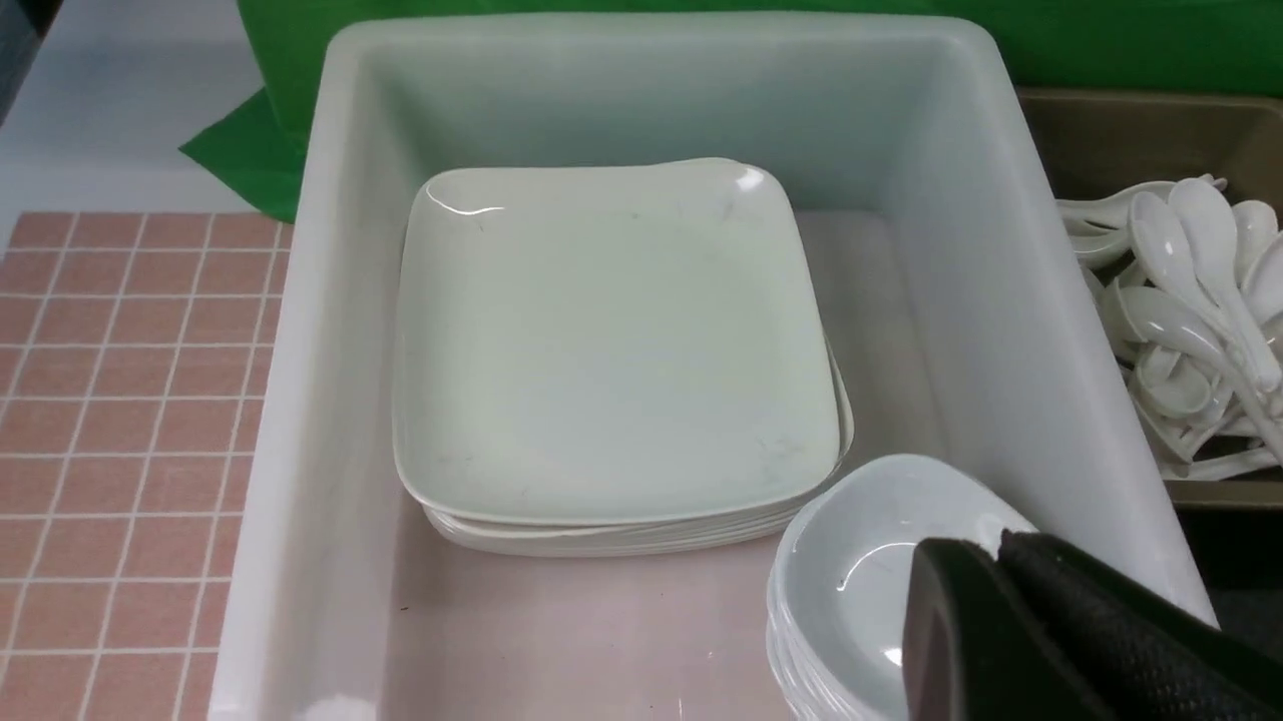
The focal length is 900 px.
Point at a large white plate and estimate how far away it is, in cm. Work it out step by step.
Pixel: (611, 341)
Edge pixels: (394, 368), (830, 350)
Apparent size = √((830 − 394)² + (368 − 350)²) = 436 px
Physical size ≈ 24.6 cm
Distance = focal length × physical size ÷ apparent size = 900 × 24.6 ÷ 436 = 50.8 cm
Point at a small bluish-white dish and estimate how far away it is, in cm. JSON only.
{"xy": [852, 560], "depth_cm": 44.9}
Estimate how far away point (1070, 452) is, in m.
0.45
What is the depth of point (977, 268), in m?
0.54
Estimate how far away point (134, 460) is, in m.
0.56
